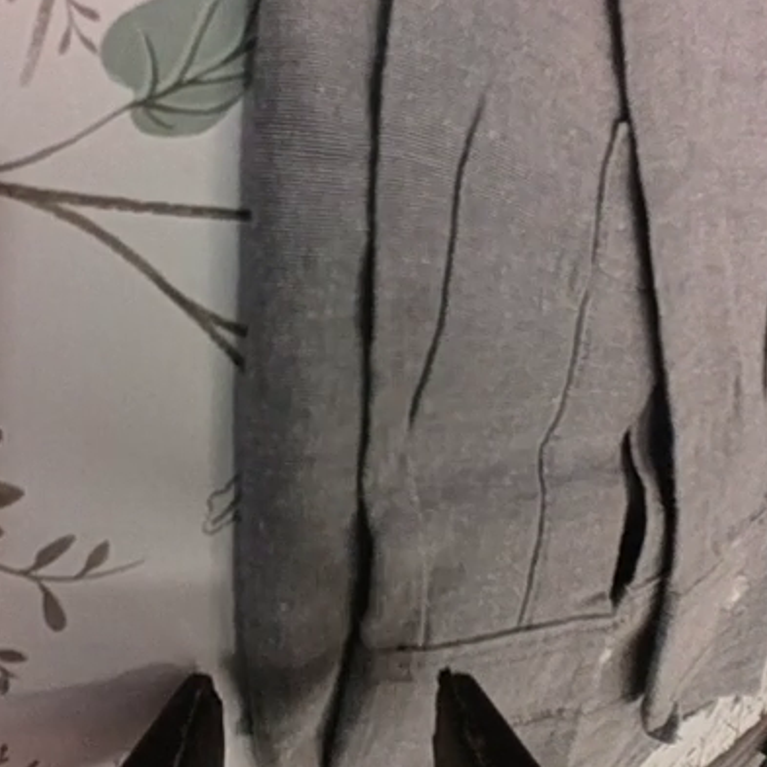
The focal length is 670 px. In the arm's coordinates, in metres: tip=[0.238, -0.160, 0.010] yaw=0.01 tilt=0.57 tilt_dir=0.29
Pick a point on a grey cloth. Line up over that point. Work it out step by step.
Grey cloth: pixel (568, 149)
Where the gripper would land: (317, 689)
Error right in the image ≈ 0.046 m
Error up in the image ≈ 0.081 m
Image right, in the arm's axes = (cos(yaw), sin(yaw)) = (cos(0.01), sin(0.01)) = (1.000, 0.010)
Image up, in the arm's axes = (-sin(yaw), cos(yaw)) = (-0.010, 1.000)
Move = error right × image right + error up × image up = 0.046 × (1.000, 0.010) + 0.081 × (-0.010, 1.000) = (0.045, 0.081) m
Goal = tip + move = (0.238, -0.160) + (0.045, 0.081) = (0.283, -0.079) m
Distance to move = √(0.045² + 0.081²) = 0.093 m
Lined up before the move (within 0.02 m)? 0.093 ≥ 0.02, so no
